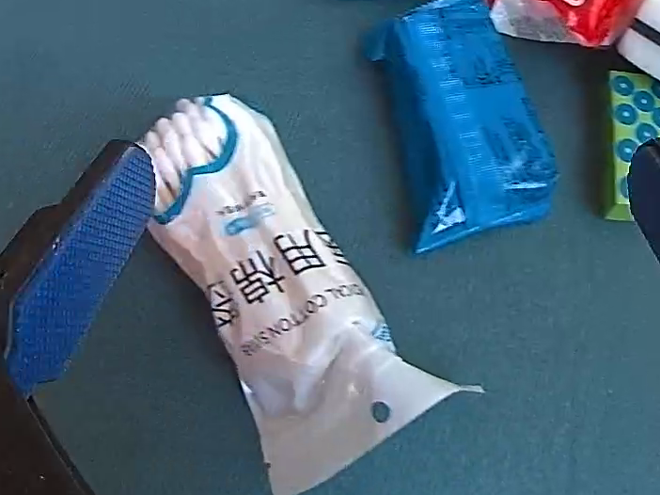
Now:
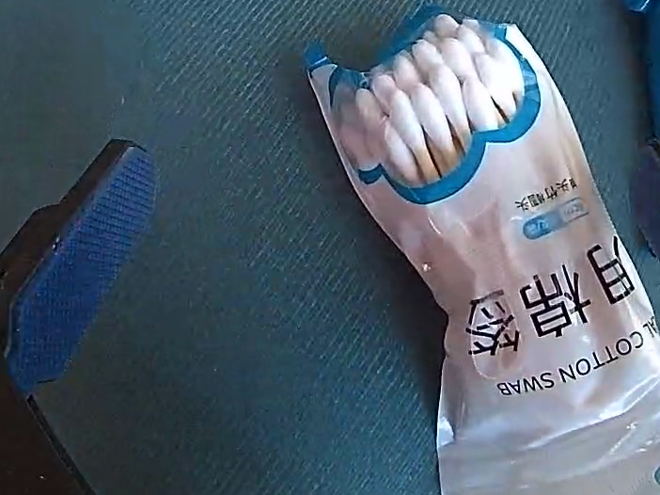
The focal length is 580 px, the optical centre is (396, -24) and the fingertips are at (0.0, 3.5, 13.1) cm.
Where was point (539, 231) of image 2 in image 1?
[237, 229]
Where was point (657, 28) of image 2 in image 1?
[392, 70]
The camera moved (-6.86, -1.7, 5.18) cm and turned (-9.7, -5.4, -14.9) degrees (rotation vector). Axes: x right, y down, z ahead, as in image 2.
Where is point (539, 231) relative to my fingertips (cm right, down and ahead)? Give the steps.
Same point in image 1: (237, 229)
Lens distortion: too large to triangulate
Estimated depth ≈ 10.1 cm
Right of the camera ≈ 2.7 cm
Down from the camera ≈ 4.9 cm
Offset = (right, down, depth) - fingertips = (2.7, 4.9, 10.1) - (0.0, 3.5, 13.1) = (2.7, 1.4, -3.0) cm
Would the fingertips close on that exact spot? maybe
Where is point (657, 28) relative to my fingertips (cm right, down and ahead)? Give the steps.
Same point in image 1: (392, 70)
Lens distortion: too large to triangulate
Estimated depth ≈ 17.1 cm
Right of the camera ≈ 8.3 cm
Down from the camera ≈ 1.7 cm
Offset = (right, down, depth) - fingertips = (8.3, 1.7, 17.1) - (0.0, 3.5, 13.1) = (8.3, -1.8, 4.0) cm
Would the fingertips close on that exact spot? no
